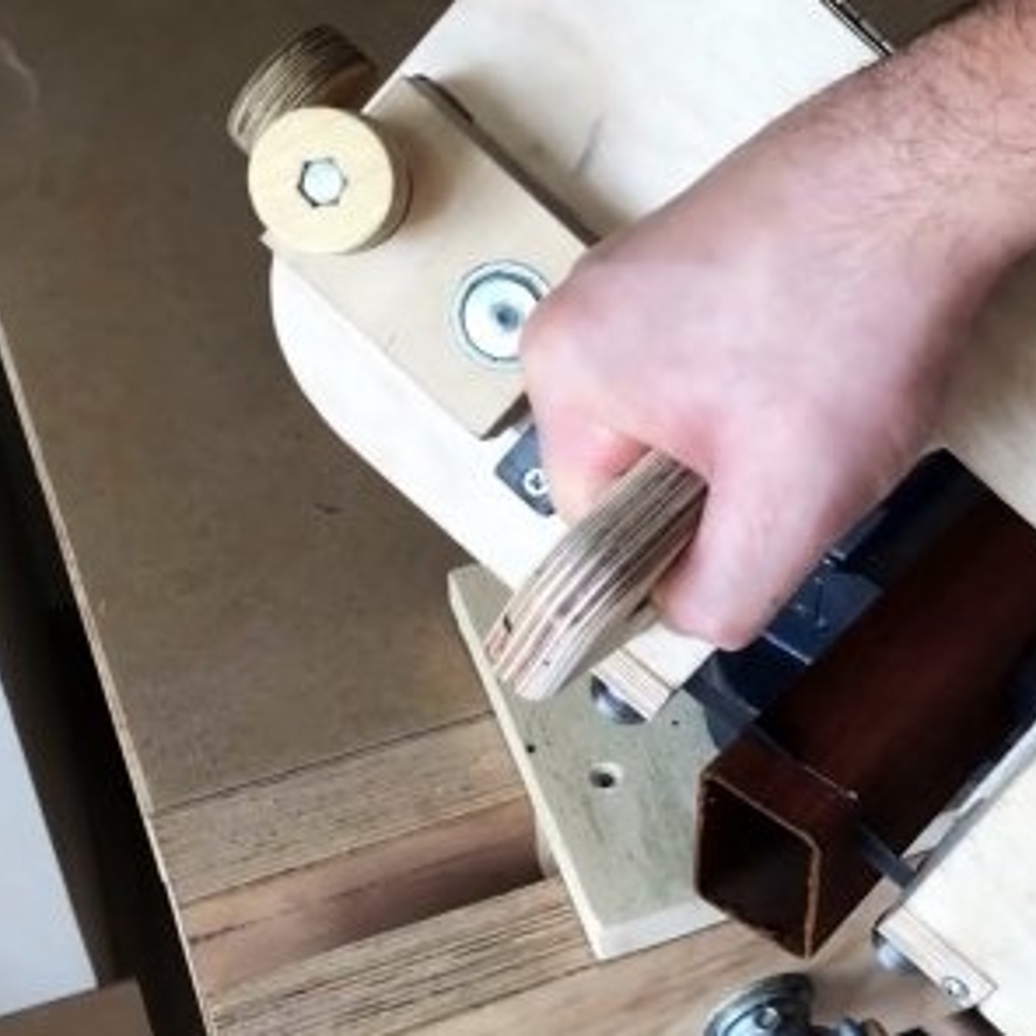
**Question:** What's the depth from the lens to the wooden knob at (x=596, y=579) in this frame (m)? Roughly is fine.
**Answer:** 0.81 m

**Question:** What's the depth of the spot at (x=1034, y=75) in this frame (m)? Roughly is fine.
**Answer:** 0.83 m

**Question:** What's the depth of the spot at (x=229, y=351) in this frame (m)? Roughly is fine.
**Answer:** 1.17 m

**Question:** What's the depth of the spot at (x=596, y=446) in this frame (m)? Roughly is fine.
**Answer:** 0.84 m

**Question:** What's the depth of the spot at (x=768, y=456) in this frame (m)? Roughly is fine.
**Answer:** 0.83 m

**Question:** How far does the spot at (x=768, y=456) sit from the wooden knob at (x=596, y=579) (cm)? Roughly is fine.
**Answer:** 5 cm

